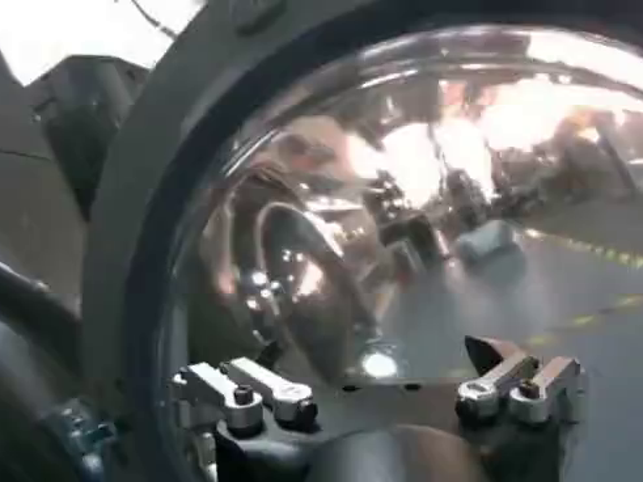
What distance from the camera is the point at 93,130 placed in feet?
1.689

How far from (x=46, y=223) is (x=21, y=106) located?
0.132 metres

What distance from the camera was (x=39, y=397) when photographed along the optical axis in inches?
12.18

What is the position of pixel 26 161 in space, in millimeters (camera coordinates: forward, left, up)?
(411, 265, 71)

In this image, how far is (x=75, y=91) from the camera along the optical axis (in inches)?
20.90

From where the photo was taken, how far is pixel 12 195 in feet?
1.244

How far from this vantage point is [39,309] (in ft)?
1.105

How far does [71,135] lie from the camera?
0.502 metres

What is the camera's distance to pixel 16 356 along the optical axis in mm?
310

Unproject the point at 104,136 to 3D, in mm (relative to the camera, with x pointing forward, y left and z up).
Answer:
(516, 248, 119)

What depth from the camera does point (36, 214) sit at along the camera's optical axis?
38.9cm

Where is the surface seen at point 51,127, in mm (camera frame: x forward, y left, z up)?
(506, 299, 126)

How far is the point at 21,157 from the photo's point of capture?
0.407 meters
